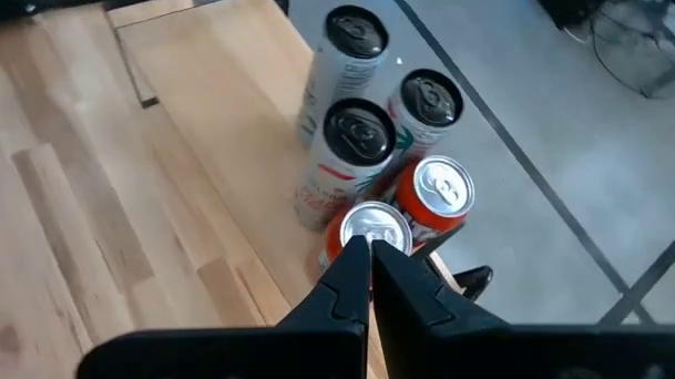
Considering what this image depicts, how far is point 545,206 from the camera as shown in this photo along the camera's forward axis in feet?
5.69

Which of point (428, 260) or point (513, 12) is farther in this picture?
point (513, 12)

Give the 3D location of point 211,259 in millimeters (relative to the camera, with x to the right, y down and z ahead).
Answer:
(-167, 93, 480)

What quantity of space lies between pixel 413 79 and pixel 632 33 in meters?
3.20

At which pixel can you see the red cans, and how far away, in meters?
(431, 201), 0.280 meters

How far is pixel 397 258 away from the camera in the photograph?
88mm

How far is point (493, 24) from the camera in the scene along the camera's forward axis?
219.1 cm

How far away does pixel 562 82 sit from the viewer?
84.16 inches

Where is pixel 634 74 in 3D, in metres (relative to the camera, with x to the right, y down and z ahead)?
(1.980, -0.765, 2.335)

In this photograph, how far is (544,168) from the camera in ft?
5.99

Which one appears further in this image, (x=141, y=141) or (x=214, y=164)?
(x=141, y=141)

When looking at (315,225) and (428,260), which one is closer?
(315,225)

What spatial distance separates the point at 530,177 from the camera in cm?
178.1

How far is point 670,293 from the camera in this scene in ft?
5.58

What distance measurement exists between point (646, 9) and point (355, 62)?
3.26 m

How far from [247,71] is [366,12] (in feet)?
0.62

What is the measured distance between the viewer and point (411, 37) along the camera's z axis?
197.4cm

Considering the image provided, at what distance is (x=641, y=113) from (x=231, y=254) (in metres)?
2.74
